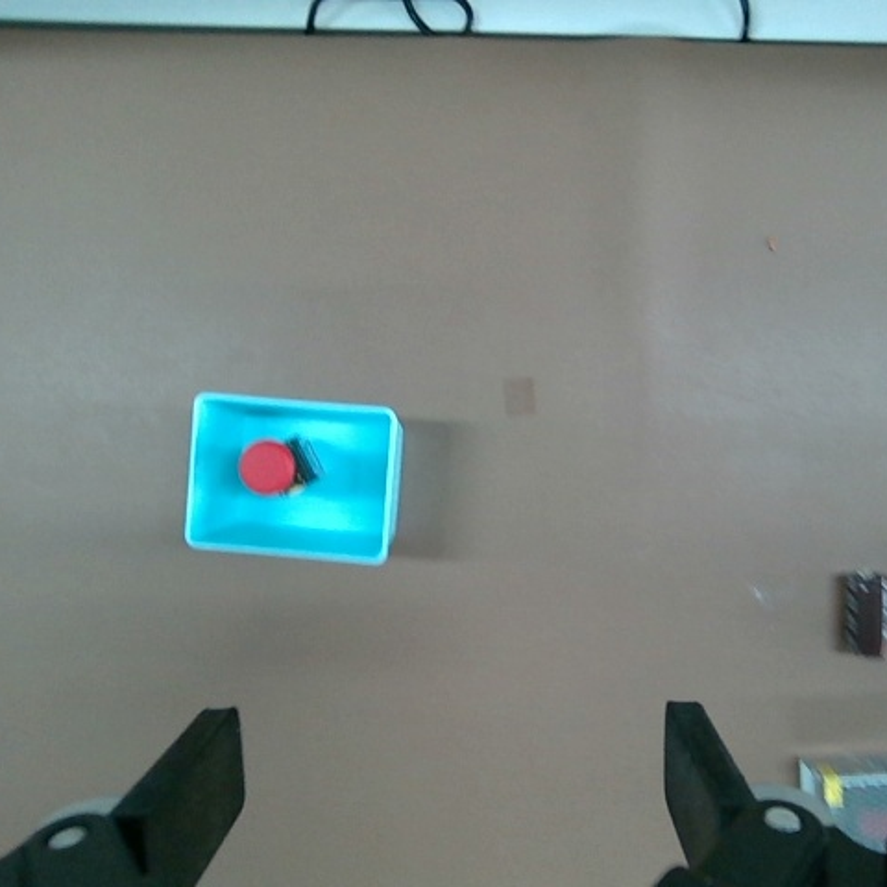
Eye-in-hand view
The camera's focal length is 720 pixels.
(1) Could a parallel gripper set to 7 cm close around the red button @ (268, 462)? Answer yes or no.
Solution: Yes.
(2) The red button @ (268, 462) — depth, in centimetres? Roughly is fine.
Solution: I'd say 49 cm.
